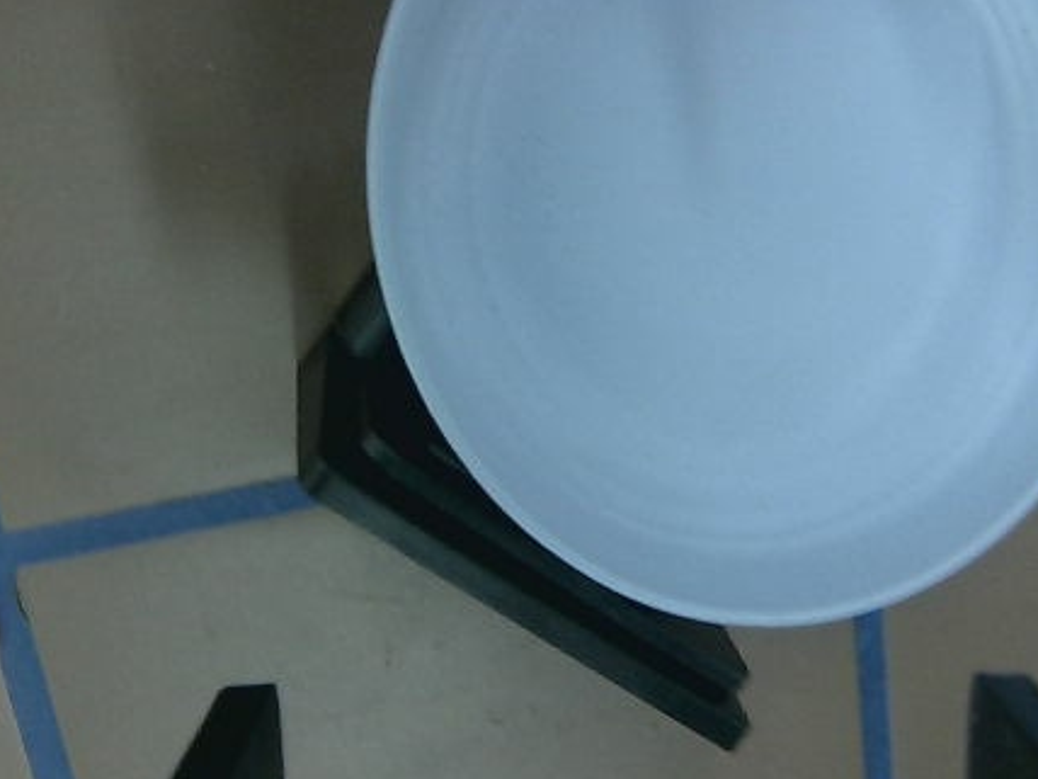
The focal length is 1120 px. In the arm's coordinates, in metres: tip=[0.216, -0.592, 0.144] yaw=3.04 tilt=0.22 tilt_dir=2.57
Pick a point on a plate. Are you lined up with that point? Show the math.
Plate: pixel (760, 168)
Spot straight below the gripper: (515, 504)
Offset right in the picture ≈ 0.072 m
Offset up in the picture ≈ 0.064 m
Picture right, in the arm's axes = (cos(yaw), sin(yaw)) = (cos(3.04), sin(3.04)) = (-0.995, 0.101)
Picture up, in the arm's axes = (-sin(yaw), cos(yaw)) = (-0.101, -0.995)
Move = offset right × picture right + offset up × picture up = 0.072 × (-0.995, 0.101) + 0.064 × (-0.101, -0.995) = (-0.078, -0.056) m
Goal = tip + move = (0.216, -0.592) + (-0.078, -0.056) = (0.138, -0.648) m
Distance to move = √((-0.078)² + (-0.056)²) = 0.096 m
Lined up (within 0.02 m)? 0.096 ≥ 0.02, so no
